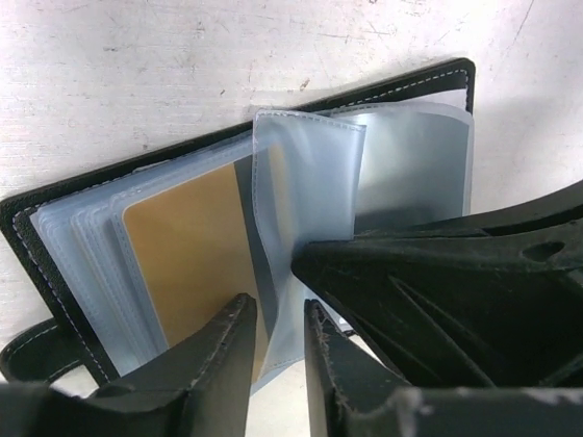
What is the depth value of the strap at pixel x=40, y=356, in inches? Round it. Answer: Estimated at 6 in.
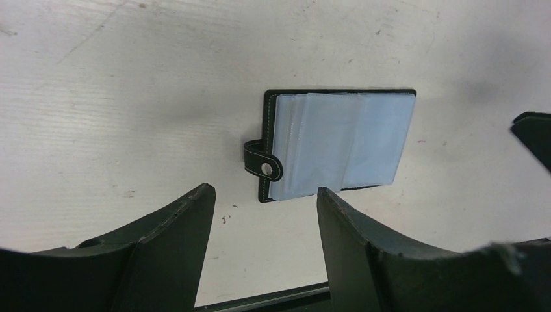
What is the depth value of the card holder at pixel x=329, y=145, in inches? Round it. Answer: Estimated at 10 in.
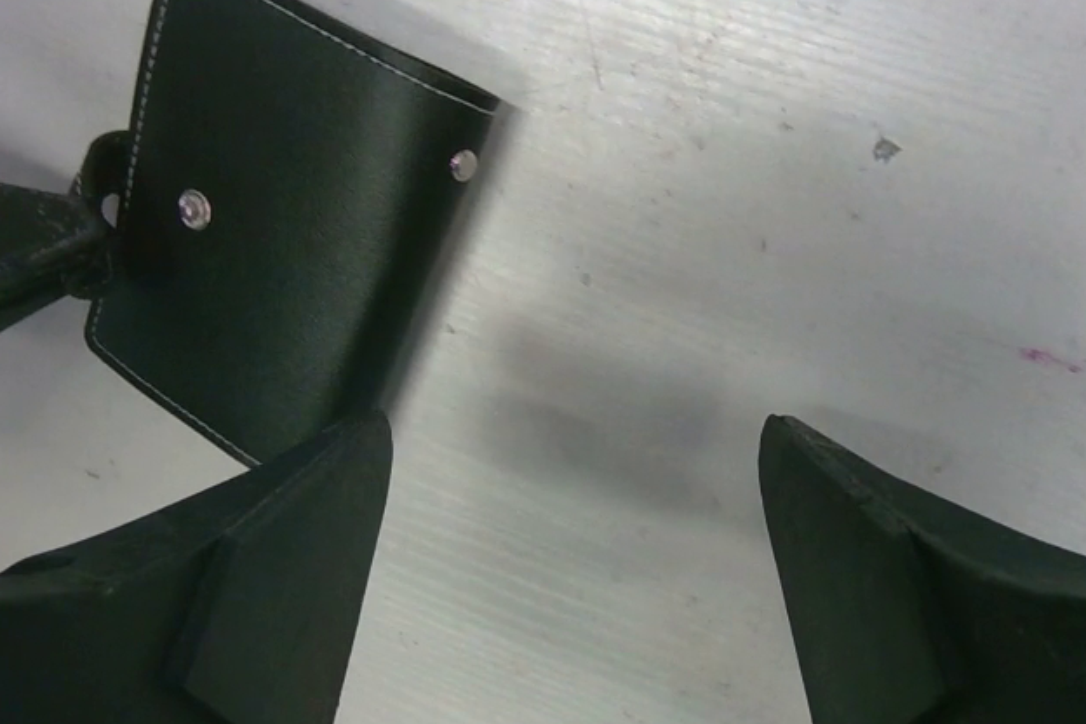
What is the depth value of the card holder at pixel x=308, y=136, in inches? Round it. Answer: Estimated at 6 in.
